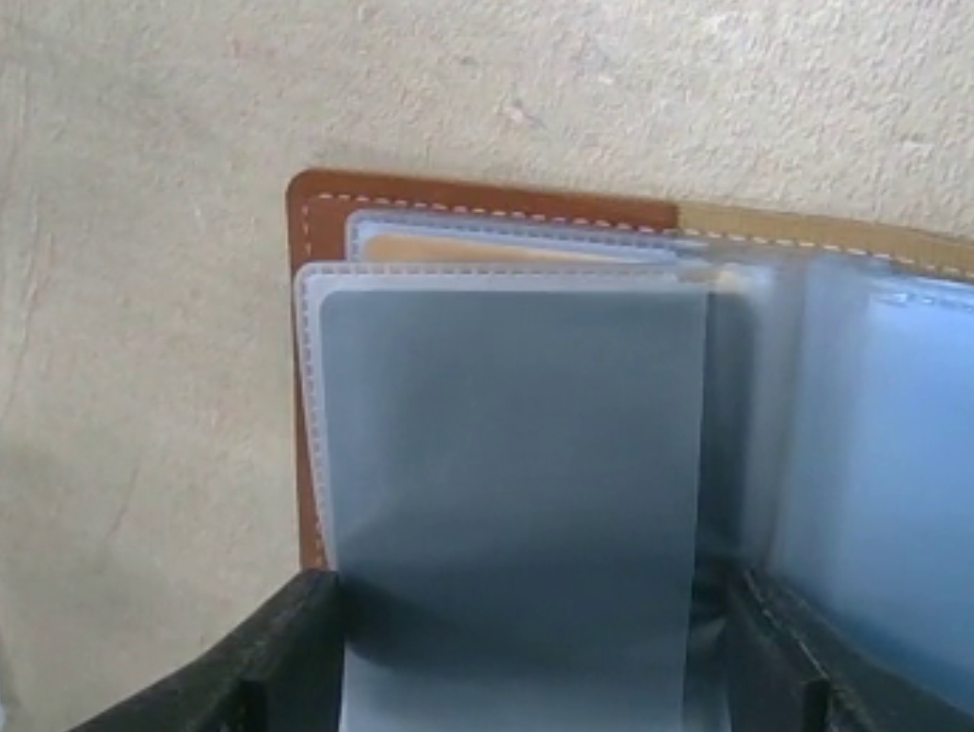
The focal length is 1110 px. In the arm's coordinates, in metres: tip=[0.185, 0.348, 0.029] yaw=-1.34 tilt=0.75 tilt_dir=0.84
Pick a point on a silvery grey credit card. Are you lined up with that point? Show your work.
Silvery grey credit card: at (515, 493)
Where the gripper would land, going straight down: (538, 596)
Gap right in the picture ≈ 0.000 m
Gap up in the picture ≈ 0.016 m
Picture right, in the arm's axes = (cos(yaw), sin(yaw)) = (cos(-1.34), sin(-1.34)) = (0.229, -0.973)
Picture up, in the arm's axes = (-sin(yaw), cos(yaw)) = (0.973, 0.229)
Move = gap right × picture right + gap up × picture up = 0.000 × (0.229, -0.973) + 0.016 × (0.973, 0.229) = (0.016, 0.004) m
Target = tip + move = (0.185, 0.348) + (0.016, 0.004) = (0.201, 0.352) m
Length of the move = √(0.016² + 0.004²) = 0.016 m
Lined up (within 0.02 m)? 0.016 < 0.02, so yes
